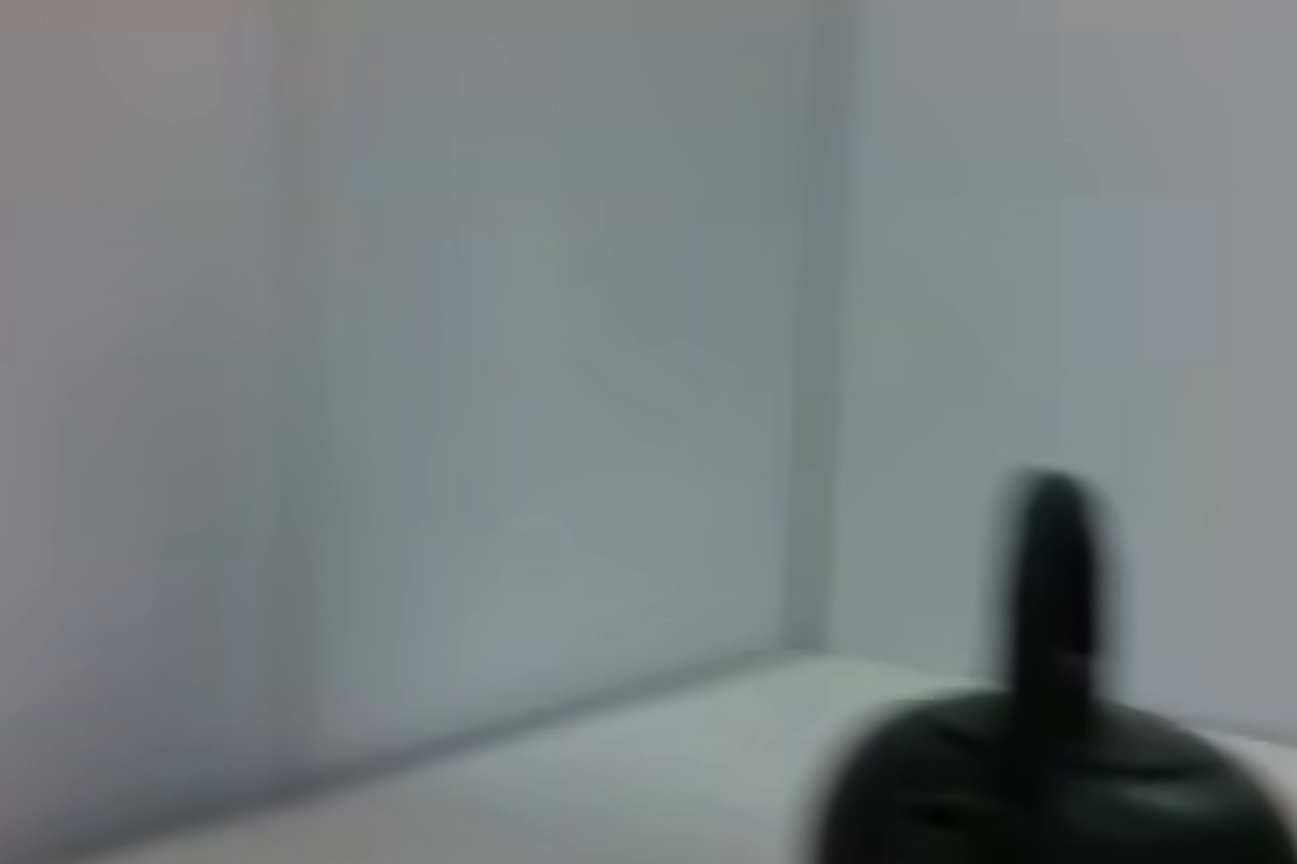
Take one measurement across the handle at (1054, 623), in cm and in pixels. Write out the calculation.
Actual span ≈ 6.8 cm
Edges: (1050, 735), (1060, 474)
Span in the image = sqrt((1060 - 1050)^2 + (735 - 474)^2) = 261 px
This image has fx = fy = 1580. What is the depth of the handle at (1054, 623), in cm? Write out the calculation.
Depth = focal length * actual span / span in the image = 1580 * 6.8 / 261 = 41.2 cm
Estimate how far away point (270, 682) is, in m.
0.604
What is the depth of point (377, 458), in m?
0.633
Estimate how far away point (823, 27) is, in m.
0.871
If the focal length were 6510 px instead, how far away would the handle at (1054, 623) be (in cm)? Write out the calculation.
Depth = focal length * actual span / span in the image = 6510 * 6.8 / 261 = 169.6 cm
